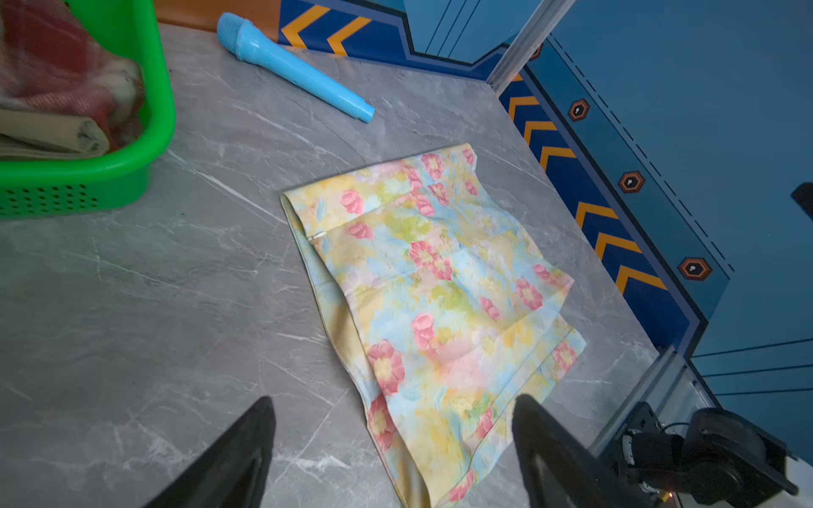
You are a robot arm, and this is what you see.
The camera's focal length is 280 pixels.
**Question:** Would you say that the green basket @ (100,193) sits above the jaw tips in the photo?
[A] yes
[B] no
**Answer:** A

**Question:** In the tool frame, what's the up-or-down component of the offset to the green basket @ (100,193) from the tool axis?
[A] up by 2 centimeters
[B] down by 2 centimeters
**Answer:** A

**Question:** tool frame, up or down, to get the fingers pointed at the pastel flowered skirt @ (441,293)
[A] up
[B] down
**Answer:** B

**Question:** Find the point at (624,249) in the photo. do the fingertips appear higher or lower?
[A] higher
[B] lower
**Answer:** B

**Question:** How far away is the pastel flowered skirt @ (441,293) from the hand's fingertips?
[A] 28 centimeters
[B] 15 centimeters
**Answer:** A

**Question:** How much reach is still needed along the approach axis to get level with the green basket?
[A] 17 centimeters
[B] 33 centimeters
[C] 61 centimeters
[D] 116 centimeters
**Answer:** A

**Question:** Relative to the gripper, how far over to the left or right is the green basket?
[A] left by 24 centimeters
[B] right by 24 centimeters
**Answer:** A

